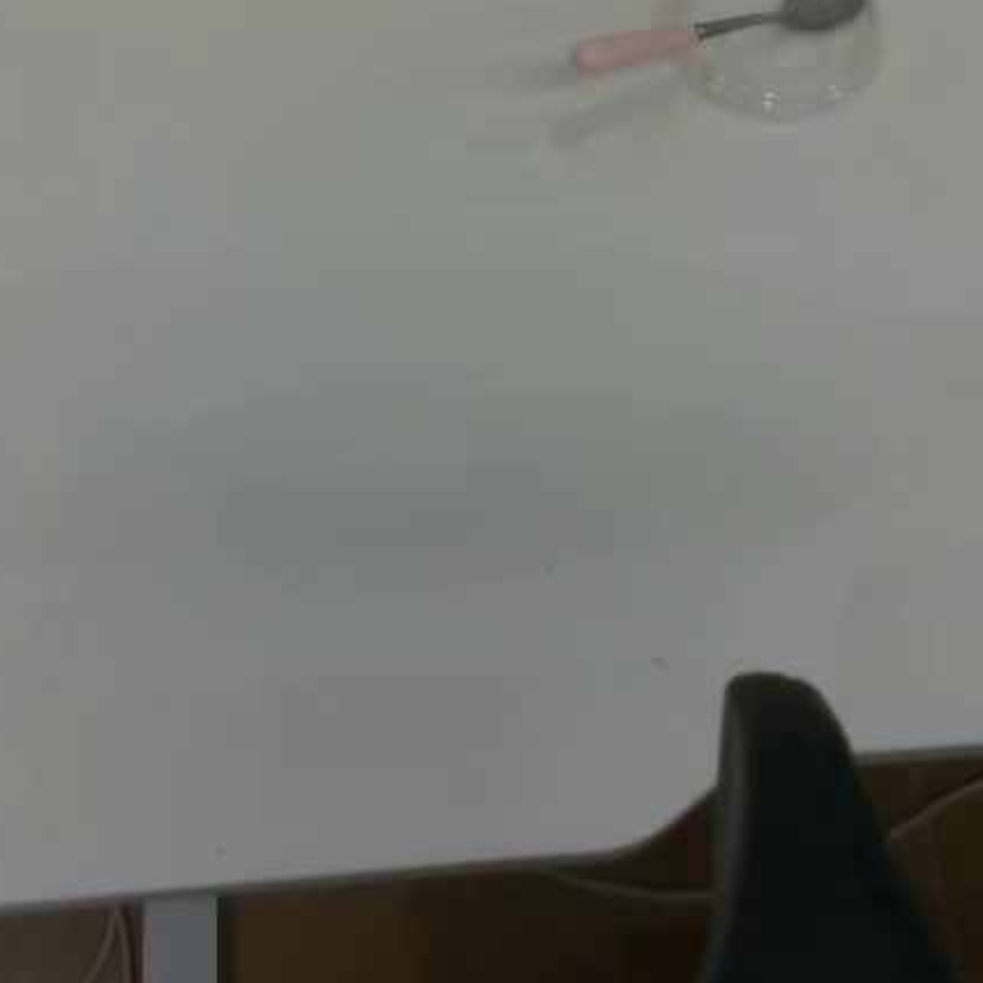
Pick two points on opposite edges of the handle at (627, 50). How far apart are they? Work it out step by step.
Physical size ≈ 5.3 cm
Endpoints: (570, 60), (696, 39)
Apparent size = sqrt((696 - 570)^2 + (60 - 39)^2) = 128 px
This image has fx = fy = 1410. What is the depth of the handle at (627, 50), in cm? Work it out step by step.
Distance = focal length * physical size / apparent size = 1410 * 5.3 / 128 = 58.4 cm
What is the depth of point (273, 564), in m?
0.489
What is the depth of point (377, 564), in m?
0.490
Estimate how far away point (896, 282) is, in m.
0.540
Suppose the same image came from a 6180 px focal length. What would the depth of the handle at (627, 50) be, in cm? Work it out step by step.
Distance = focal length * physical size / apparent size = 6180 * 5.3 / 128 = 255.9 cm
